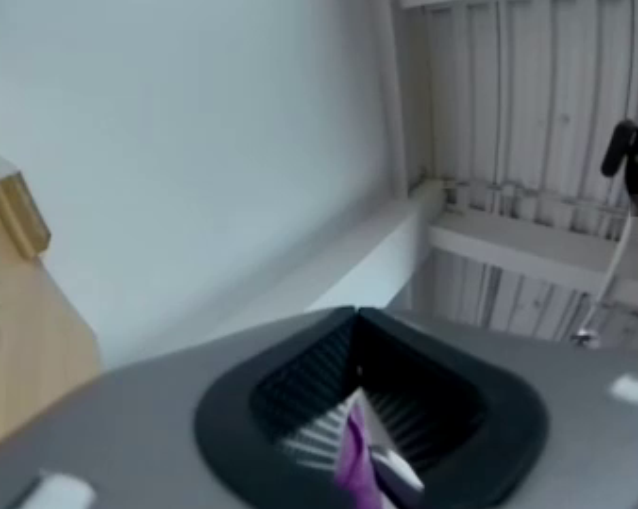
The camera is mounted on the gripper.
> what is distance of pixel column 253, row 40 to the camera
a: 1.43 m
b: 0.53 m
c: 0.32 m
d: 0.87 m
d: 0.87 m
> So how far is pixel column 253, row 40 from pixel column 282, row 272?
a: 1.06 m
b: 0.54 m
a: 1.06 m
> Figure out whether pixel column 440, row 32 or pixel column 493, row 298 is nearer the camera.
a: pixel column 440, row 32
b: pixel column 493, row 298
a: pixel column 440, row 32
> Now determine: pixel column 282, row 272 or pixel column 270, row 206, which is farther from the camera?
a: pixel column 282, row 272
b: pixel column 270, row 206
a: pixel column 282, row 272
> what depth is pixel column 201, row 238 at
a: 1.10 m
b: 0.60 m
a: 1.10 m
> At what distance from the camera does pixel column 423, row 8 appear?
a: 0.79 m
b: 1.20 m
b: 1.20 m
